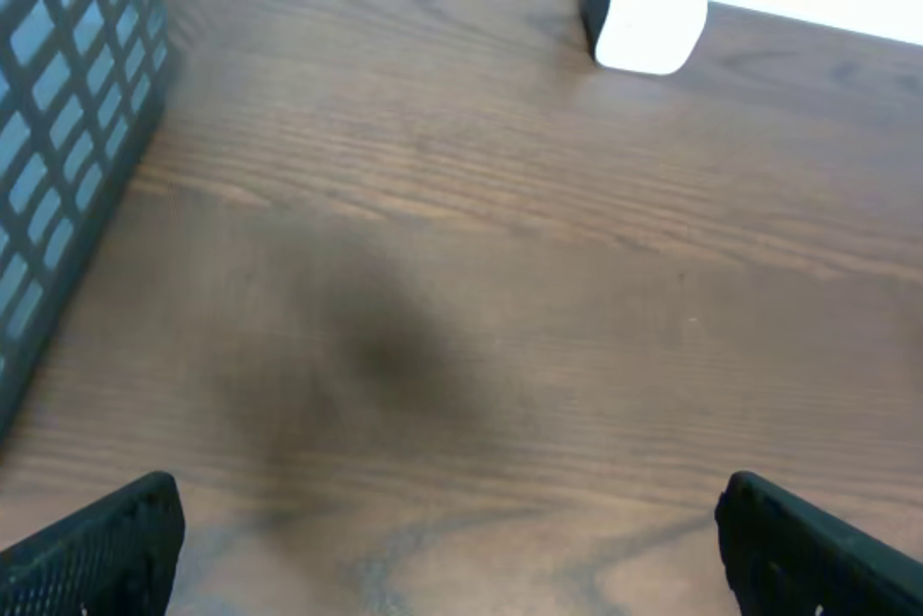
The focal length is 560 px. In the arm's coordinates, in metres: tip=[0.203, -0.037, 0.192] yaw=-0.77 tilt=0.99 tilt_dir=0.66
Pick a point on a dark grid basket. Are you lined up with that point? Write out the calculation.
Dark grid basket: at (33, 76)
Spot straight below the gripper: (351, 583)
Gap right in the image ≈ -0.149 m
Gap up in the image ≈ 0.166 m
Image right, in the arm's axes = (cos(yaw), sin(yaw)) = (cos(-0.77), sin(-0.77)) = (0.718, -0.696)
Image up, in the arm's axes = (-sin(yaw), cos(yaw)) = (0.696, 0.718)
Move = gap right × image right + gap up × image up = -0.149 × (0.718, -0.696) + 0.166 × (0.696, 0.718) = (0.009, 0.223) m
Goal = tip + move = (0.203, -0.037) + (0.009, 0.223) = (0.212, 0.186) m
Distance to move = √(0.009² + 0.223²) = 0.223 m
Lined up (within 0.02 m)? 0.223 ≥ 0.02, so no
